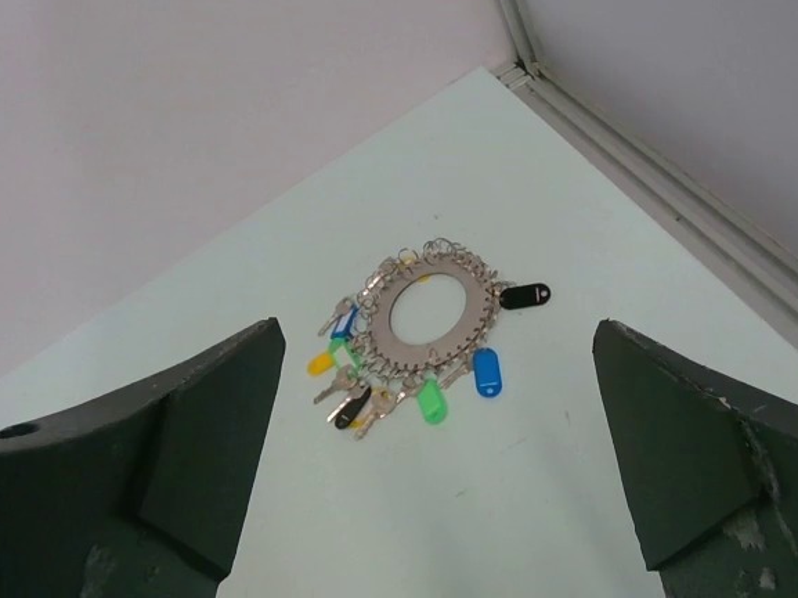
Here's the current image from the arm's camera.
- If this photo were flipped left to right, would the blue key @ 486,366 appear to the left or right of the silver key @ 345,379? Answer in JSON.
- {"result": "left"}
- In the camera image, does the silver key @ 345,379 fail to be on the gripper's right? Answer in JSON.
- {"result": "yes"}
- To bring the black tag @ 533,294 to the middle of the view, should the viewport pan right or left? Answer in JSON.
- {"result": "right"}
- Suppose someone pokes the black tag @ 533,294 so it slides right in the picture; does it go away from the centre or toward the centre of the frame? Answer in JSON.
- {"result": "away from the centre"}
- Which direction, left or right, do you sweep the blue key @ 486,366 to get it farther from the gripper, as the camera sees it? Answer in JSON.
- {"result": "right"}
